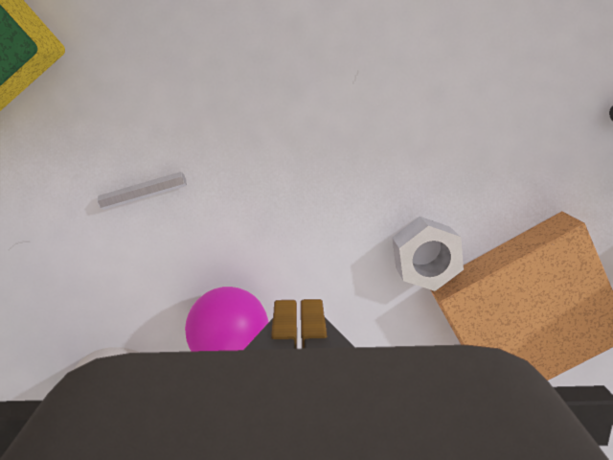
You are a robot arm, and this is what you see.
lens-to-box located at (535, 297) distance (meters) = 0.264
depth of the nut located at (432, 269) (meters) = 0.270
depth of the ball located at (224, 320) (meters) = 0.240
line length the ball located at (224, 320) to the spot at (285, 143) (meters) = 0.092
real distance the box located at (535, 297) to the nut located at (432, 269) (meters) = 0.055
